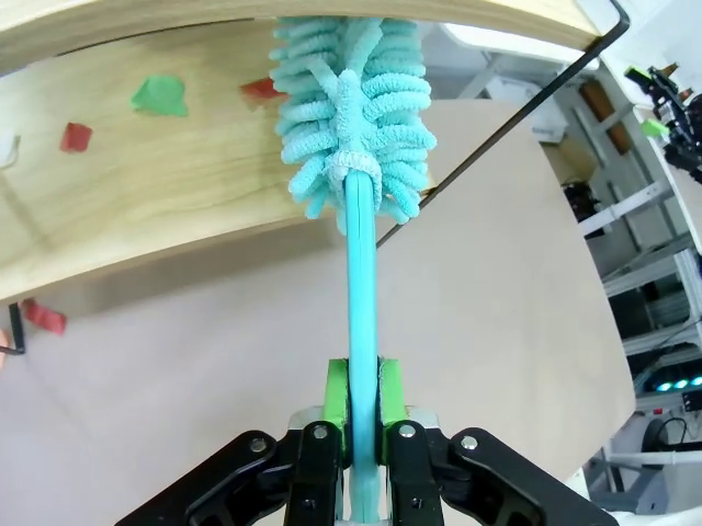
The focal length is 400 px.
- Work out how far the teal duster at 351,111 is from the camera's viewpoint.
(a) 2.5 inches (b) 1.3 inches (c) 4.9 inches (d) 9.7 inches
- c
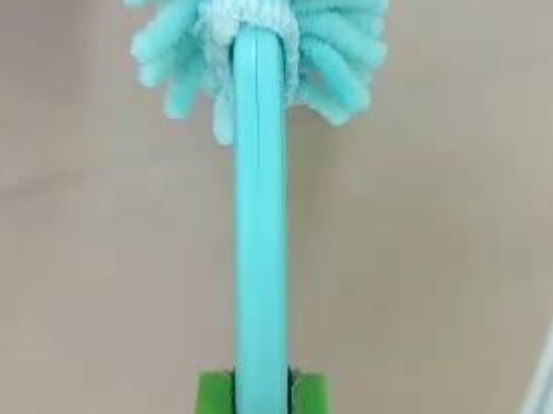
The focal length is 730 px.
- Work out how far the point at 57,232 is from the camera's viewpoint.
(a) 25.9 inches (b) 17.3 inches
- b
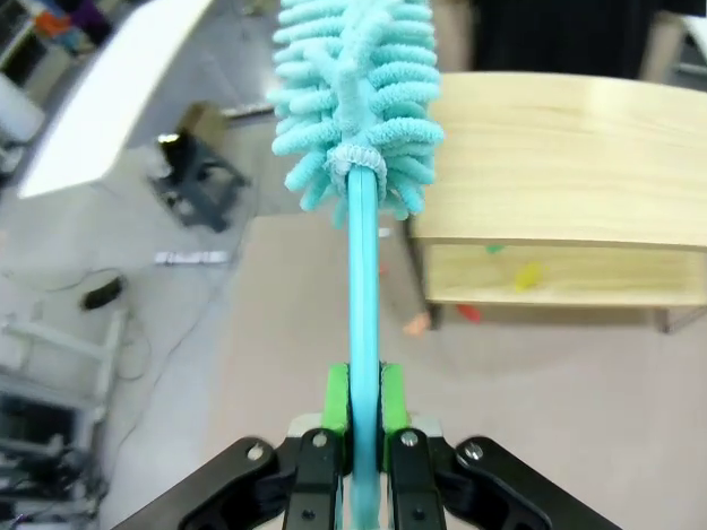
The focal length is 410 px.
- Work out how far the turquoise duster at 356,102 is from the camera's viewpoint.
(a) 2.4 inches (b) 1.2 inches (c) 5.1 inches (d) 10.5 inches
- c
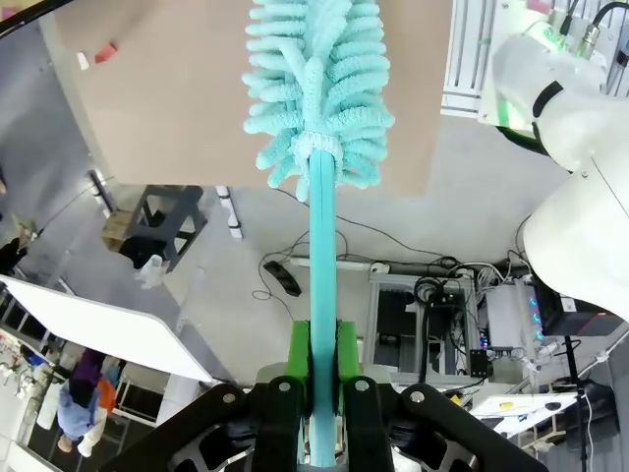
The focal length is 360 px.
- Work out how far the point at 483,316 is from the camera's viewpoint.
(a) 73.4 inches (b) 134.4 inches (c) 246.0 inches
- a
